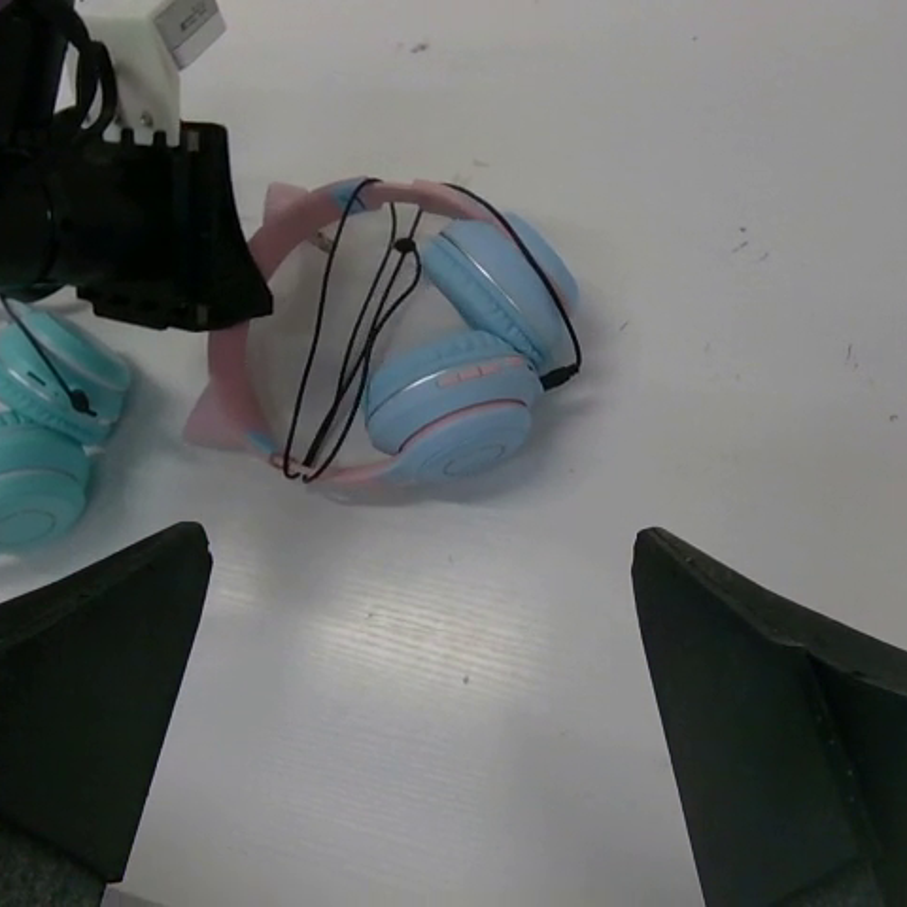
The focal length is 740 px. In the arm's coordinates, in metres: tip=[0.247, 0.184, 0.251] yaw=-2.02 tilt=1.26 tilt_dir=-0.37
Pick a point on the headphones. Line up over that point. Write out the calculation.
Headphones: at (2, 486)
Going straight down, the gripper lands at: (555, 662)
Error right in the image ≈ -0.274 m
Error up in the image ≈ 0.085 m
Image right, in the arm's axes = (cos(yaw), sin(yaw)) = (cos(-2.02), sin(-2.02)) = (-0.434, -0.901)
Image up, in the arm's axes = (-sin(yaw), cos(yaw)) = (0.901, -0.434)
Move = error right × image right + error up × image up = -0.274 × (-0.434, -0.901) + 0.085 × (0.901, -0.434) = (0.196, 0.210) m
Goal = tip + move = (0.247, 0.184) + (0.196, 0.210) = (0.443, 0.394) m
Length of the move = √(0.196² + 0.210²) = 0.287 m
Lined up before the move (within 0.02 m)? 0.287 ≥ 0.02, so no
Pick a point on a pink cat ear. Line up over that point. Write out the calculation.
Pink cat ear: at (280, 197)
Going straight down, the gripper lands at: (555, 662)
Error right in the image ≈ -0.157 m
Error up in the image ≈ 0.286 m
Image right, in the arm's axes = (cos(yaw), sin(yaw)) = (cos(-2.02), sin(-2.02)) = (-0.434, -0.901)
Image up, in the arm's axes = (-sin(yaw), cos(yaw)) = (0.901, -0.434)
Move = error right × image right + error up × image up = -0.157 × (-0.434, -0.901) + 0.286 × (0.901, -0.434) = (0.326, 0.017) m
Goal = tip + move = (0.247, 0.184) + (0.326, 0.017) = (0.573, 0.201) m
Length of the move = √(0.326² + 0.017²) = 0.326 m
Lined up before the move (within 0.02 m)? 0.326 ≥ 0.02, so no
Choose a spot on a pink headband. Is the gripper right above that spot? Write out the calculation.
Pink headband: at (229, 420)
Going straight down, the gripper lands at: (555, 662)
Error right in the image ≈ -0.175 m
Error up in the image ≈ 0.133 m
Image right, in the arm's axes = (cos(yaw), sin(yaw)) = (cos(-2.02), sin(-2.02)) = (-0.434, -0.901)
Image up, in the arm's axes = (-sin(yaw), cos(yaw)) = (0.901, -0.434)
Move = error right × image right + error up × image up = -0.175 × (-0.434, -0.901) + 0.133 × (0.901, -0.434) = (0.196, 0.100) m
Goal = tip + move = (0.247, 0.184) + (0.196, 0.100) = (0.443, 0.284) m
Length of the move = √(0.196² + 0.100²) = 0.220 m
Lined up (within 0.02 m)? 0.220 ≥ 0.02, so no
